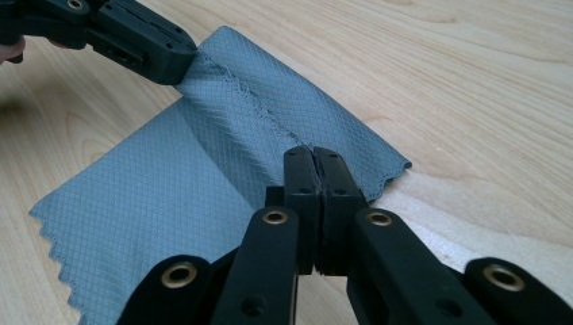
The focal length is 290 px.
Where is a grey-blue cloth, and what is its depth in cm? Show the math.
Pixel: (164, 199)
Endpoints: (43, 234), (330, 98)
Size in pixels = √((330 - 43)² + (234 - 98)²) = 318 px
Physical size ≈ 15.9 cm
Distance from the camera = focal length · physical size / size in pixels = 290 · 15.9 / 318 = 14.5 cm
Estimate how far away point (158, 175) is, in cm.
15.7
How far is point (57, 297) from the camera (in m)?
0.130
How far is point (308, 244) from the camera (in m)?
0.076
